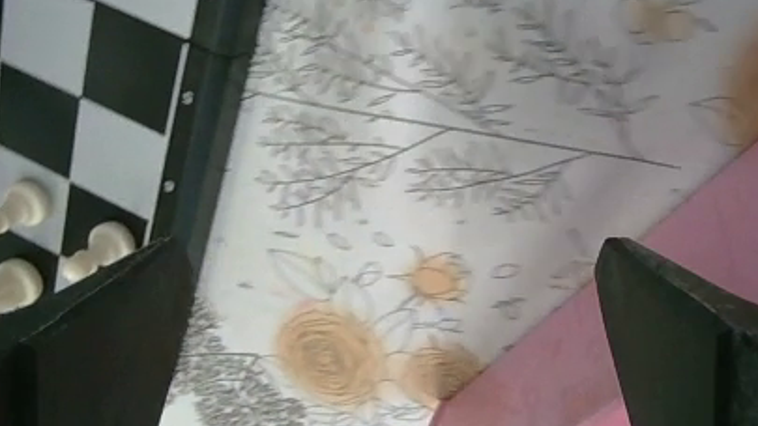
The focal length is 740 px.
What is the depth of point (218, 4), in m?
0.204
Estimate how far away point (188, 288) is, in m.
0.152
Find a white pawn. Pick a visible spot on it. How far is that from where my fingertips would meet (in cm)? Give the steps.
Where the fingertips would meet: at (387, 262), depth ≈ 14.9 cm
White pawn: at (109, 243), depth ≈ 24.0 cm
Ahead = object depth - fingertip depth = 24.0 - 14.9 = 9.1 cm
Right of the fingertips ≈ -9.3 cm
Down from the fingertips ≈ 0.6 cm
Total distance = √(ahead² + right² + down²) = √(9.1² + (-9.3)² + 0.6²) = 13.0 cm
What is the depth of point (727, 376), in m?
0.093
